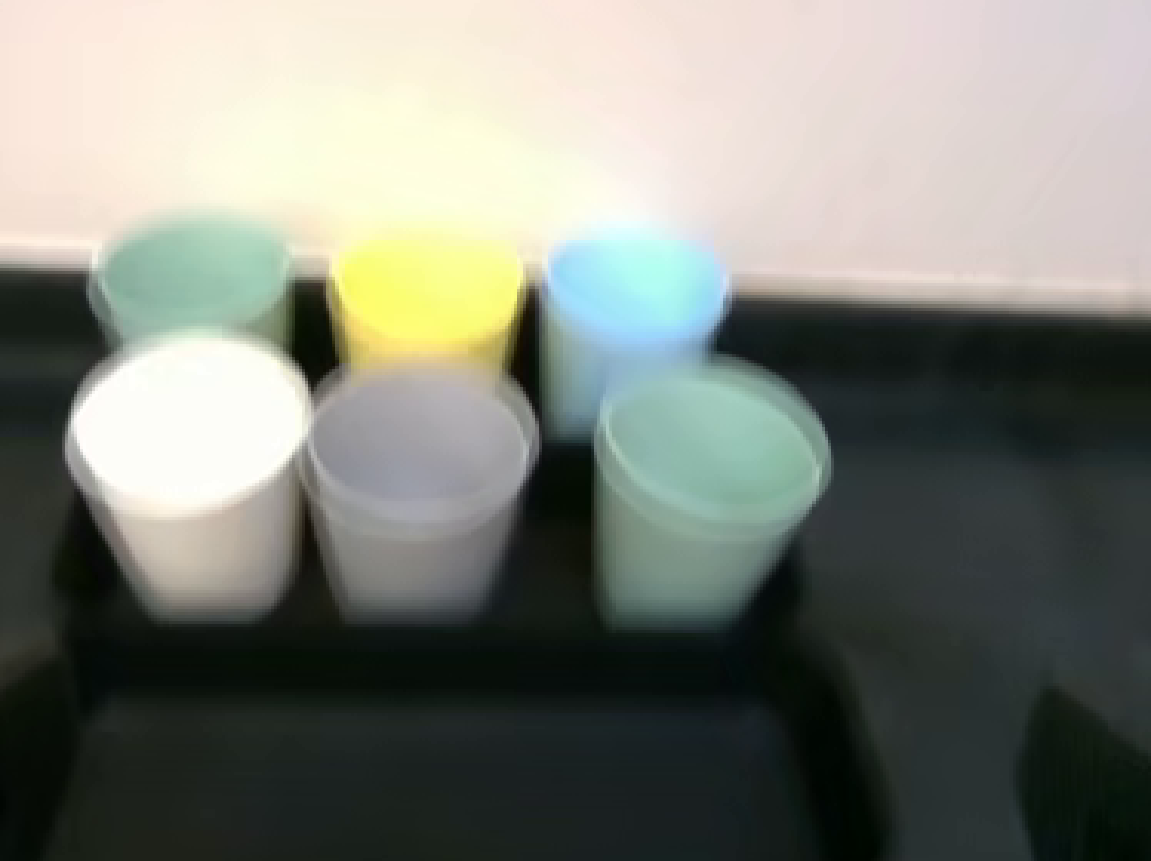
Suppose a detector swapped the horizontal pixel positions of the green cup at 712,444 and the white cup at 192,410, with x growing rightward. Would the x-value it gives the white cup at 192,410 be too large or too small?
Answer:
too large
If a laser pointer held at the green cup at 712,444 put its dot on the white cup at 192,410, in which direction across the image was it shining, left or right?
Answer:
left
